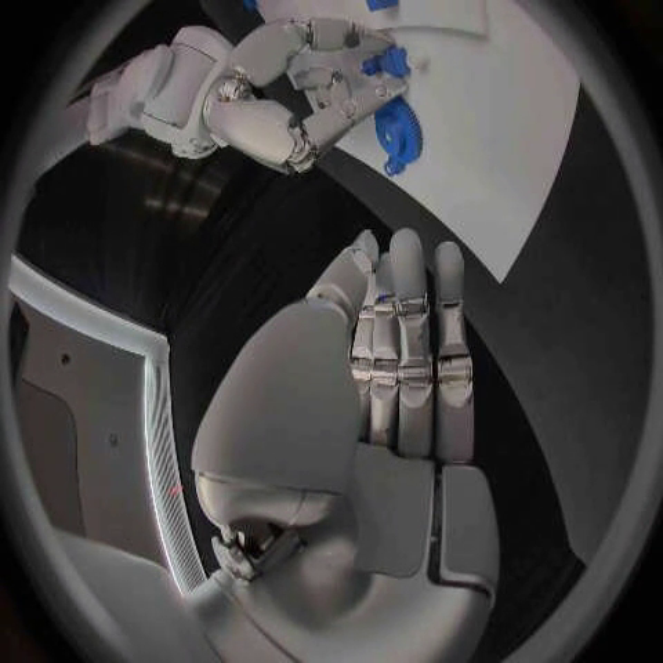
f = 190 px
The camera sees point (x=399, y=130) at a depth of 0.13 meters.
